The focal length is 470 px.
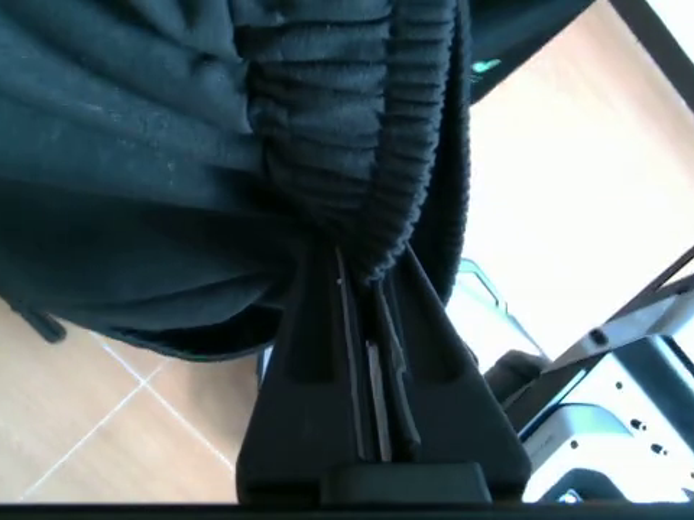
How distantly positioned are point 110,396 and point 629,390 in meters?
1.097

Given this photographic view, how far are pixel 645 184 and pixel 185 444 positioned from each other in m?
1.444

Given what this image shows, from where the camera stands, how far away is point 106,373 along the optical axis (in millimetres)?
1105

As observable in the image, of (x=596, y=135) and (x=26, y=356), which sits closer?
(x=26, y=356)

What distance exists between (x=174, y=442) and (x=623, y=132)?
4.860ft

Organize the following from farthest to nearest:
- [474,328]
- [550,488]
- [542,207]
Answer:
[542,207] → [474,328] → [550,488]

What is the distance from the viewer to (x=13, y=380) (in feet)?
3.452

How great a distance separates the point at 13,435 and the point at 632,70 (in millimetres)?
1892

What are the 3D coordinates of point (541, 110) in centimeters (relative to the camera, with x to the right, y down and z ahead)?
(53.2, -41.3, 133.0)

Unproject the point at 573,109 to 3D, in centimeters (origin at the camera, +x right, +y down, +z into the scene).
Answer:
(62.7, -42.2, 134.9)

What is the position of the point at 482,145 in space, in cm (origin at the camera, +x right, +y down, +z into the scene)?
(36.0, -31.0, 129.4)

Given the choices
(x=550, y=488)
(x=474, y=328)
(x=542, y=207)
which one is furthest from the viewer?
(x=542, y=207)

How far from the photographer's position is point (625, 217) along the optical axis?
1.375 m

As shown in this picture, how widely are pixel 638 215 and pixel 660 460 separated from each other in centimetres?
119.1

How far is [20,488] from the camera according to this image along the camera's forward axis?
1.054m

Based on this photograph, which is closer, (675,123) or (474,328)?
(474,328)

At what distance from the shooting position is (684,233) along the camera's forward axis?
1417 mm

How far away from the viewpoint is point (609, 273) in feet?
4.474

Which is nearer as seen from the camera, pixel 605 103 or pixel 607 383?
pixel 607 383

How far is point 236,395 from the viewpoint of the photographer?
1170mm

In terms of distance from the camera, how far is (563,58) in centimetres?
134.4

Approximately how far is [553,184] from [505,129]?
20.3 cm

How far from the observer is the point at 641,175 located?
4.565ft
